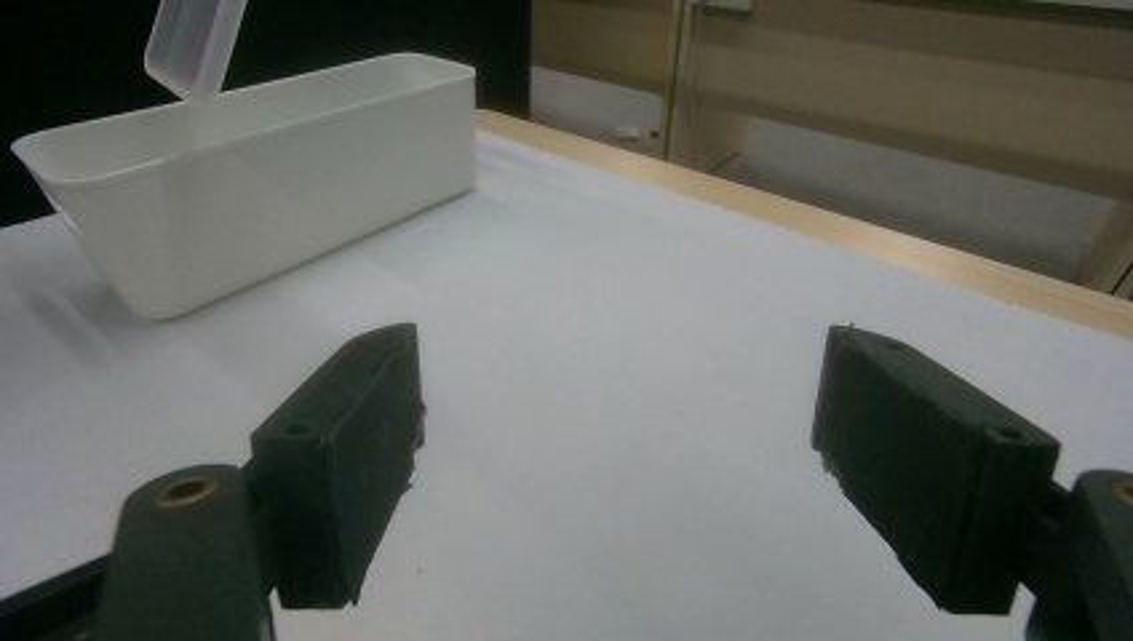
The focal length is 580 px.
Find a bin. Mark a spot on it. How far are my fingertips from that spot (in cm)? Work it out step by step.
Where the fingertips would meet: at (611, 353), depth ≈ 11.2 cm
Bin: at (255, 161), depth ≈ 33.5 cm
Forward = object depth - fingertip depth = 33.5 - 11.2 = 22.3 cm
Right of the fingertips ≈ -18.9 cm
Down from the fingertips ≈ -9.8 cm
Total distance = √(forward² + right² + down²) = √(22.3² + (-18.9)² + (-9.8)²) = 30.8 cm
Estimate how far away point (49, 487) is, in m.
0.25
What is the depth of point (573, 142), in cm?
65.0
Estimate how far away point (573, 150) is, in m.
0.63
